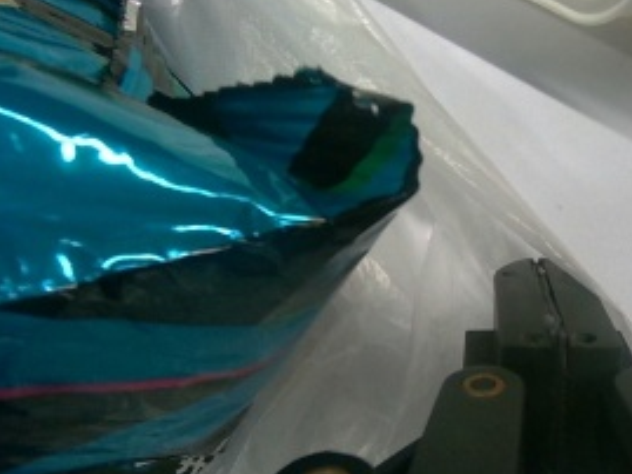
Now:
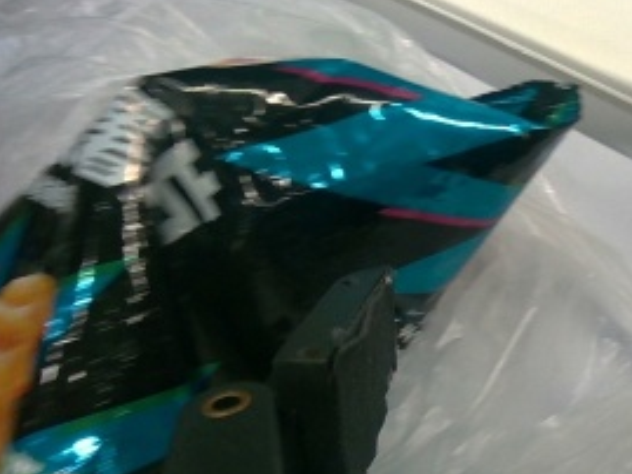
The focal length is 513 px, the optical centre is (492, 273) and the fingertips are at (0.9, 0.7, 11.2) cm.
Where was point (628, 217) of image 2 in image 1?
[555, 203]
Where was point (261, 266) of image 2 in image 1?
out of view
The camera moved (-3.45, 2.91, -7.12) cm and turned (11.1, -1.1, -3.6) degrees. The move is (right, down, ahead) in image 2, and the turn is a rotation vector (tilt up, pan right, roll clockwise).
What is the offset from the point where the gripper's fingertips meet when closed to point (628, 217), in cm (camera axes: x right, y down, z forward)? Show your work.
In image 1: (555, 203)
Lens distortion: small
Without the rotation = (555, 203) rotated by (-11.1, 1.1, 3.6) degrees = (566, 307)
Disparity in y = 307 - 217 = 90 px
Pixels from centre = 307 - 273 = 34 px
Depth = (focal length · move down - pixels from centre · move ahead) / disparity = (513 · 2.91 - 34 · (-7.12)) / 90 = (1492.83 - (-242.08)) / 90 = 1734.91 / 90 = 19.3 cm
Right of the camera = (x - centre x) · depth / focal length = (628 - 492) · 19.3 / 513 = 5.1 cm
Down from the camera = (y - centre y) · depth / focal length = (217 - 273) · 19.3 / 513 = -2.1 cm
From the fingertips = (right, down, depth) - fingertips = (5.1, -2.1, 19.3) - (0.9, 0.7, 11.2) = (4.2, -2.8, 8.1) cm
Would closing now pinch that exact spot? no
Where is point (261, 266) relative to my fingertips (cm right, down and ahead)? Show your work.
In image 1: out of view, so can't triangulate
Estimated depth ≈ 13.2 cm
Right of the camera = (x - centre x) · depth / focal length = (261 - 492) · 13.2 / 513 = -5.9 cm
Down from the camera = (y - centre y) · depth / focal length = (266 - 273) · 13.2 / 513 = -0.2 cm
From the fingertips = (right, down, depth) - fingertips = (-5.9, -0.2, 13.2) - (0.9, 0.7, 11.2) = (-6.8, -0.9, 2.0) cm
Would closing now pinch that exact spot? no
